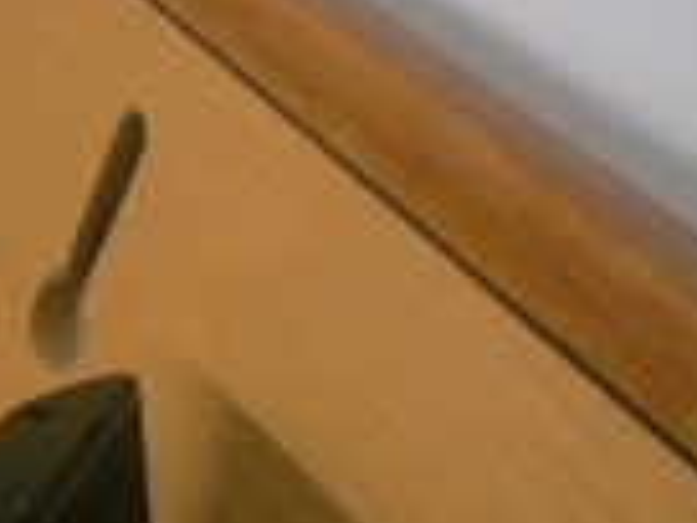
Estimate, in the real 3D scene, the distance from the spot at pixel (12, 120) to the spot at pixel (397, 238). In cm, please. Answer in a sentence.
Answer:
A straight line from the spot at pixel (12, 120) to the spot at pixel (397, 238) would be 6.6 cm long.
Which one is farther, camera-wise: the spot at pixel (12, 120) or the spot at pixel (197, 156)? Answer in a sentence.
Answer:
Ranking the spot at pixel (12, 120) and the spot at pixel (197, 156) by depth, the farther comes out as the spot at pixel (12, 120).
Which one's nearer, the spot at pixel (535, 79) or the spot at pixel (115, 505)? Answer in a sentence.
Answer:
Between the spot at pixel (115, 505) and the spot at pixel (535, 79), the nearer to the camera turns out to be the spot at pixel (115, 505).
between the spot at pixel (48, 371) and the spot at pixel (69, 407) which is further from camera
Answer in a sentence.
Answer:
Of the spot at pixel (48, 371) and the spot at pixel (69, 407), the one sitting further away is the spot at pixel (48, 371).
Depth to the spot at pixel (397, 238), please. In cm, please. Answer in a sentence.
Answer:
The distance from the camera to the spot at pixel (397, 238) is 10.5 cm.
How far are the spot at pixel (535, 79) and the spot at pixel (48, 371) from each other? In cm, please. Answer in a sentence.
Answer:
In the real scene, the spot at pixel (535, 79) and the spot at pixel (48, 371) are separated by 8.5 cm, point to point.
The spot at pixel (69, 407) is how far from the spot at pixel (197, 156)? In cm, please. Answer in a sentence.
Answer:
The actual distance between the spot at pixel (197, 156) and the spot at pixel (69, 407) is close to 4.0 cm.
